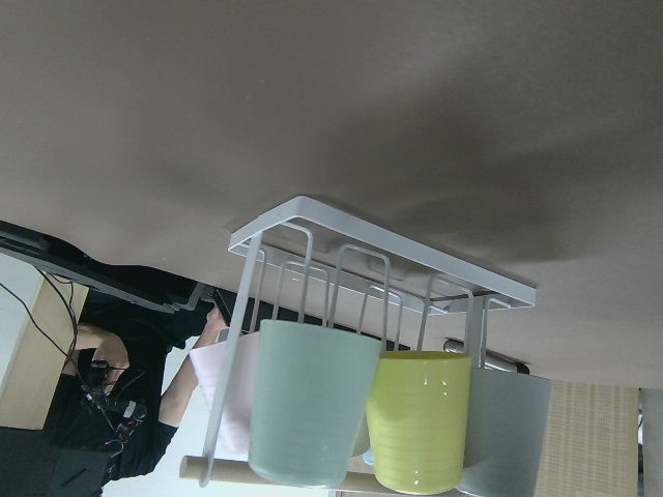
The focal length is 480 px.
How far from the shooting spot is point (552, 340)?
57.6 centimetres

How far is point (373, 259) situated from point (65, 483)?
40.73 inches

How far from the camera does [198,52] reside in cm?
18.4

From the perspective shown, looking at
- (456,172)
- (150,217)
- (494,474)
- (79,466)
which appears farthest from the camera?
(79,466)

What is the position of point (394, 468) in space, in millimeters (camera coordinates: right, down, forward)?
(39, 136, 301)

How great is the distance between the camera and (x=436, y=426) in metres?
0.293

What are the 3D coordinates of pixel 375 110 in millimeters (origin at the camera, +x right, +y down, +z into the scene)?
(18, -58, 198)

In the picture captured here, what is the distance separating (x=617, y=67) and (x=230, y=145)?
6.86 inches

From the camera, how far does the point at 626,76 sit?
0.508 feet

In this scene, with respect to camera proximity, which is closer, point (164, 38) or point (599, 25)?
point (599, 25)

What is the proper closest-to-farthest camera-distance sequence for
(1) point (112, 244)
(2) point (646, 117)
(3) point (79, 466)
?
(2) point (646, 117)
(1) point (112, 244)
(3) point (79, 466)

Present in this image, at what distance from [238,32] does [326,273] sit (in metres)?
0.262

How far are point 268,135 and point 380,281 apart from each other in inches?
9.91

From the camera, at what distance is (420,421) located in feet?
0.963

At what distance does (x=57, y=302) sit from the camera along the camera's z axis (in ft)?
3.516

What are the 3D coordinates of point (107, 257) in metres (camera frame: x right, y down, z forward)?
(-0.256, 0.007, 0.548)

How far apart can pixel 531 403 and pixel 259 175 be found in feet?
0.766

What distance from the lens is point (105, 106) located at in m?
0.236

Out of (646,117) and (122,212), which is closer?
(646,117)

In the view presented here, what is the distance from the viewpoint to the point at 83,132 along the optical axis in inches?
10.57

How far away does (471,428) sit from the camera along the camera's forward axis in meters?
0.327

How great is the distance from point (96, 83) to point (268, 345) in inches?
6.22

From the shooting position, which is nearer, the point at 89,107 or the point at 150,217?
the point at 89,107
